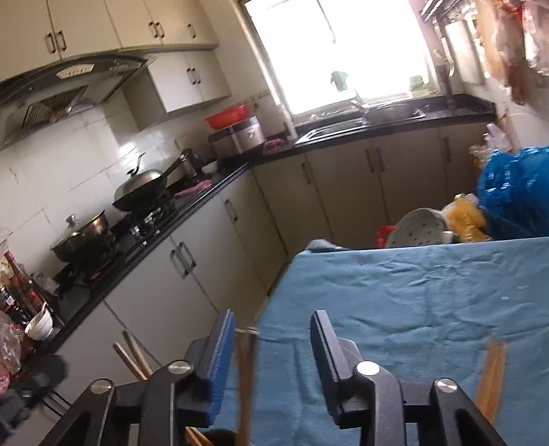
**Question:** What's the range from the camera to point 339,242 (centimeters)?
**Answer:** 165.2 centimeters

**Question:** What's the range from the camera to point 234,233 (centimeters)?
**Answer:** 139.0 centimeters

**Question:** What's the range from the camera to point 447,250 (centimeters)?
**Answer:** 41.9 centimeters

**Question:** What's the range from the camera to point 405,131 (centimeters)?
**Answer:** 114.5 centimeters

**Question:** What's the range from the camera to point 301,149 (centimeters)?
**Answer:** 142.0 centimeters

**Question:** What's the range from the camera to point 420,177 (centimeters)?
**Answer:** 122.2 centimeters

